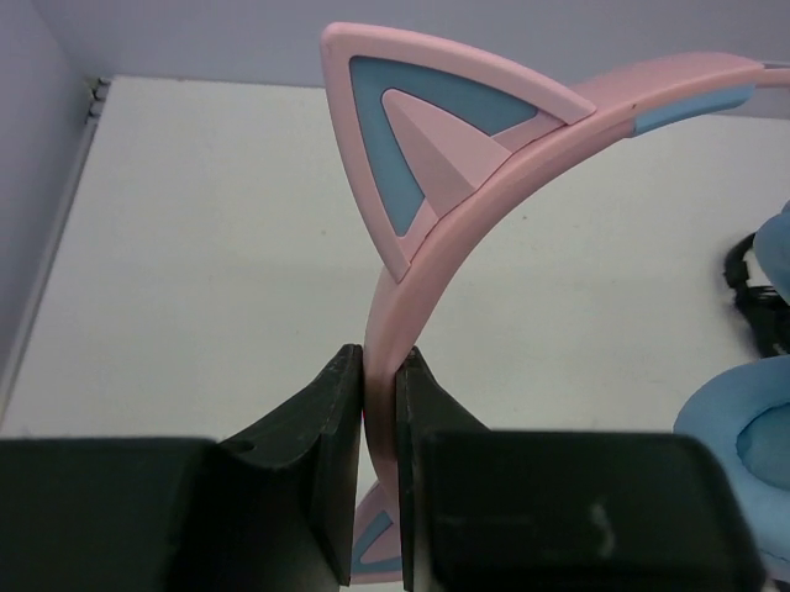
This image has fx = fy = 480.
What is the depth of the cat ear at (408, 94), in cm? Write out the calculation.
Physical size ~ 4.1 cm
Edge pixels: (347, 24), (484, 181)
Size in pixels = sqrt((484 - 347)**2 + (181 - 24)**2) = 208 px
Distance from the camera = focal length * physical size / size in pixels = 480 * 4.1 / 208 = 9.5 cm
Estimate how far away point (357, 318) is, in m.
0.55
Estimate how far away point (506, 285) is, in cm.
58.1
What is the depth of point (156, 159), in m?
0.61
